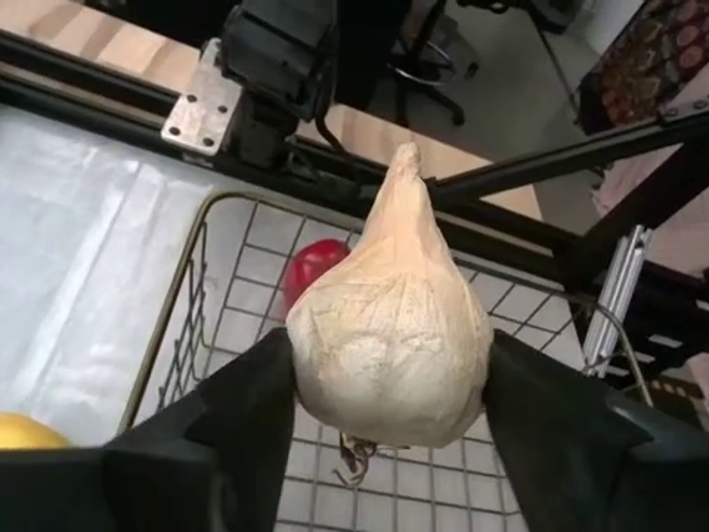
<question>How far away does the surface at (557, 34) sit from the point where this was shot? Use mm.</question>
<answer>Looks like 3693 mm.</answer>
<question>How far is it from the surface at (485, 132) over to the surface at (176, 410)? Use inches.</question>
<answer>Just about 104.1 in.</answer>
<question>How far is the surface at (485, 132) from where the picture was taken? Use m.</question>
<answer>About 2.512 m.</answer>
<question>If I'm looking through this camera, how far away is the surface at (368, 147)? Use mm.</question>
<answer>It's about 546 mm away.</answer>
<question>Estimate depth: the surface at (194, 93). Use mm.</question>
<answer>The surface at (194, 93) sits about 466 mm away.</answer>
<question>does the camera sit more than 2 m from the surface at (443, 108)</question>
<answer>Yes</answer>
